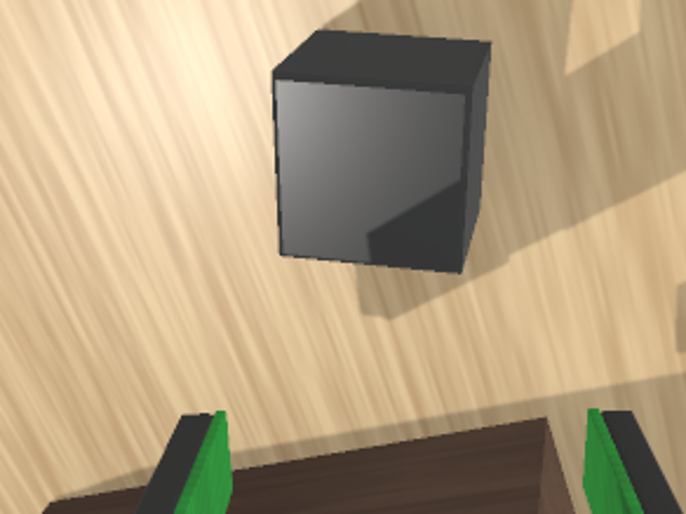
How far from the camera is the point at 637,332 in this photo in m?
0.169

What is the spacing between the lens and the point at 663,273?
16.4cm

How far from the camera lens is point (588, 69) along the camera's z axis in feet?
0.502

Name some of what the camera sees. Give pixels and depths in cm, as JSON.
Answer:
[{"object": "cube", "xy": [381, 149], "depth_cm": 13.7}]

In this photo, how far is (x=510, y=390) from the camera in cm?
18.0

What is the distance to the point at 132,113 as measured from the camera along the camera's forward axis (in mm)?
174
